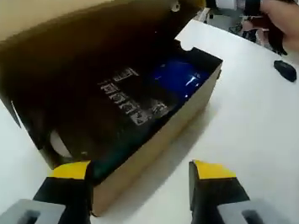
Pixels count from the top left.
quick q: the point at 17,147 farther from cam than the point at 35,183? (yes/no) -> yes
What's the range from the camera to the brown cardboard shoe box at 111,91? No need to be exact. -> 243 mm
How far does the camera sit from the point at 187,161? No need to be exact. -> 250 mm
